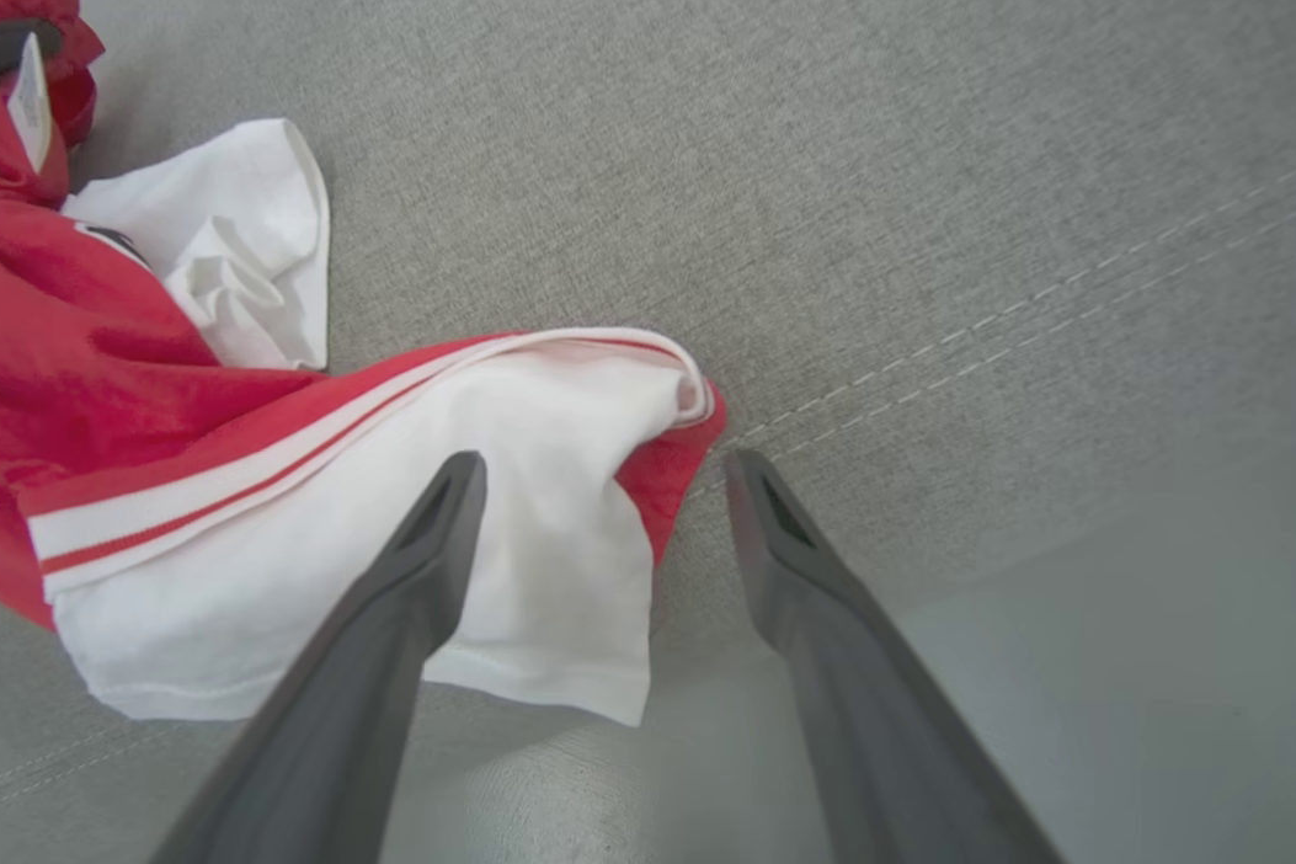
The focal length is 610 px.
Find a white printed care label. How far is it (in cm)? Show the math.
Location: (26, 102)
Opposite edges: (22, 60), (38, 172)
Span in pixels = √((38 − 22)² + (172 − 60)²) = 113 px
Real span ≈ 3.4 cm
Depth = focal length × real span ÷ span in pixels = 610 × 3.4 ÷ 113 = 18.4 cm
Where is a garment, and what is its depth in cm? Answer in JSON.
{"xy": [164, 492], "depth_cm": 12.4}
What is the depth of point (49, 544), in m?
0.121
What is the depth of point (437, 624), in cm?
8.2
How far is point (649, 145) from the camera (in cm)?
14.0
